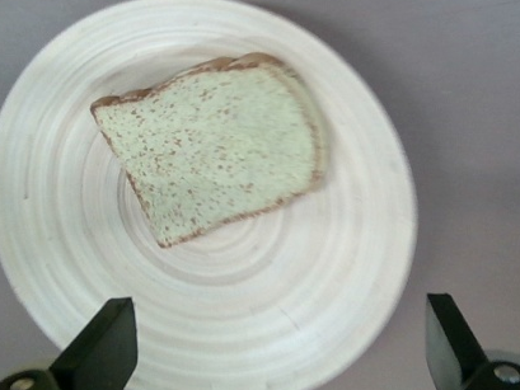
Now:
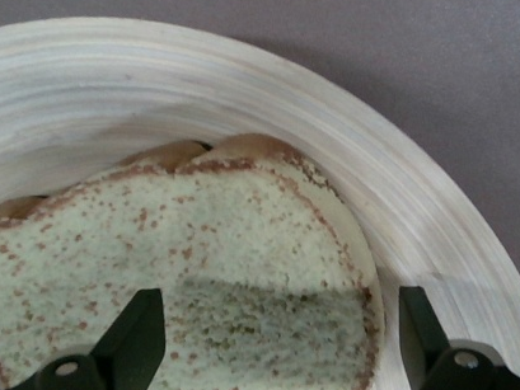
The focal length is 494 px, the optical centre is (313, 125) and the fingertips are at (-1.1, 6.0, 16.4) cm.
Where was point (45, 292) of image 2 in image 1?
[154, 135]
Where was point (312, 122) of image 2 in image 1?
[288, 46]
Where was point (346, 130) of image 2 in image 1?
[304, 49]
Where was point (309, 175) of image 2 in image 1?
[285, 72]
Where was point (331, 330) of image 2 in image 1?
[298, 149]
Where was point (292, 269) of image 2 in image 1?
[278, 118]
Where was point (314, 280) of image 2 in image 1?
[289, 123]
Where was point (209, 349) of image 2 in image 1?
[238, 163]
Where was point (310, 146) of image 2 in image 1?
[286, 57]
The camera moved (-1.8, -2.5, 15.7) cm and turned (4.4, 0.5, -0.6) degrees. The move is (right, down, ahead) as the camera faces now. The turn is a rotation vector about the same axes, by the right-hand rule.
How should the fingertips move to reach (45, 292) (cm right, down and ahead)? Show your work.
Match in image 1: (154, 135)
Lens distortion: small
Corrected for the turn = (154, 135) rotated by (-4.4, -0.5, 0.6) degrees = (148, 171)
Shift in y = 171 - 292 = -121 px
Pixels from centre = 171 - 125 = 46 px
Depth = (focal length * move down - pixels from centre * move ahead) / shift = (494 * (-2.5) - 46 * 15.7) / (-121) = (-1235 - 722.2) / (-121) = -1957.2 / (-121) = 16.2 cm
Right of the camera ~ -8.9 cm
Down from the camera ~ 5.6 cm
From the fingertips = (right, down, depth) - fingertips = (-8.9, 5.6, 16.2) - (-1.1, 6.0, 16.4) = (-7.8, -0.4, -0.2) cm
If I closed now, would that point be between the fingertips? no
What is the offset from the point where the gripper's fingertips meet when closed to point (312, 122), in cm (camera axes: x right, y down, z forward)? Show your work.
Match in image 1: (288, 46)
Lens distortion: small
Corrected for the turn = (288, 46) rotated by (-4.4, -0.5, 0.6) degrees = (285, 84)
Shift in y = 84 - 122 = -38 px
Pixels from centre = 84 - 125 = -41 px
Depth = (focal length * move down - pixels from centre * move ahead) / shift = (494 * (-2.5) - (-41) * 15.7) / (-38) = (-1235 - (-643.7)) / (-38) = -591.3 / (-38) = 15.6 cm
Right of the camera = (x - centre x) * depth / focal length = (312 - 313) * 15.6 / 494 = 0.0 cm
Down from the camera = (y - centre y) * depth / focal length = (122 - 125) * 15.6 / 494 = -0.1 cm
From the fingertips = (right, down, depth) - fingertips = (0.0, -0.1, 15.6) - (-1.1, 6.0, 16.4) = (1.1, -6.1, -0.8) cm
If I closed now, would that point be between the fingertips? no
